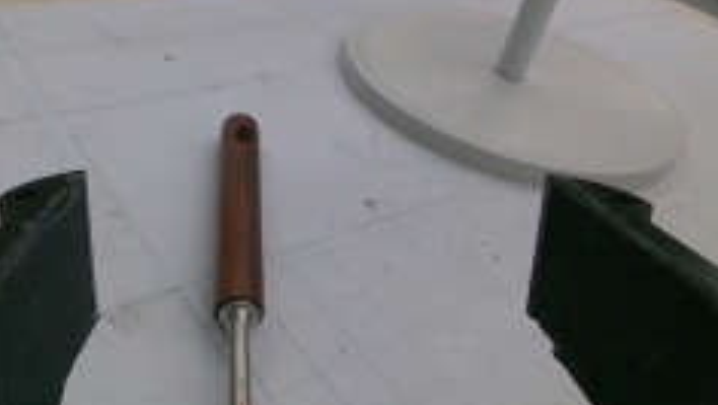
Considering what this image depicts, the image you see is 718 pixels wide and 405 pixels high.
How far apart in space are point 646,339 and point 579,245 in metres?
0.018

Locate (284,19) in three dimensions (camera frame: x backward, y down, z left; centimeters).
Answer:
(-45.7, -12.8, 5.3)

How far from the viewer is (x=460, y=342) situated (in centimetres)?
25.7

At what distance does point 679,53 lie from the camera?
1.892ft

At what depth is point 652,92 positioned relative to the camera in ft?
1.524

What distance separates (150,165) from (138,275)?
71 millimetres

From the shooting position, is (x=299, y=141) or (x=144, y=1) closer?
(x=299, y=141)

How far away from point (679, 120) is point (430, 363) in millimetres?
280

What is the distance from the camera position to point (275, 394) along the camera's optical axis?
8.46 inches

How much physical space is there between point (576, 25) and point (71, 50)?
411 millimetres

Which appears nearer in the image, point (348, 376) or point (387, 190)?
point (348, 376)

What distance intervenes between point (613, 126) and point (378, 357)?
0.789 feet

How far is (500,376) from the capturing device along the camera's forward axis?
24.9 centimetres

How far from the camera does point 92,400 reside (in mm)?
194

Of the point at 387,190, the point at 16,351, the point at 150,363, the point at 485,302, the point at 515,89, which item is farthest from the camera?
the point at 515,89

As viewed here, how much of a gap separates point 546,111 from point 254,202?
21.4 cm

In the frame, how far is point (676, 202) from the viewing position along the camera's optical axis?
38.0 cm

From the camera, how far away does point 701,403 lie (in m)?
0.076

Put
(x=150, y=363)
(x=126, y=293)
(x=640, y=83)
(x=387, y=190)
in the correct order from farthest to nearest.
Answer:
1. (x=640, y=83)
2. (x=387, y=190)
3. (x=126, y=293)
4. (x=150, y=363)

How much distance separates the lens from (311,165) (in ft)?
1.064

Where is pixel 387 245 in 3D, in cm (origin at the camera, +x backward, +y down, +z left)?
(-29.1, 1.8, -1.1)

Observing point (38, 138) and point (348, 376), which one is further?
point (38, 138)

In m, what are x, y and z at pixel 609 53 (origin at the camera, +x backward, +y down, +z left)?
(-0.542, -0.115, -0.189)
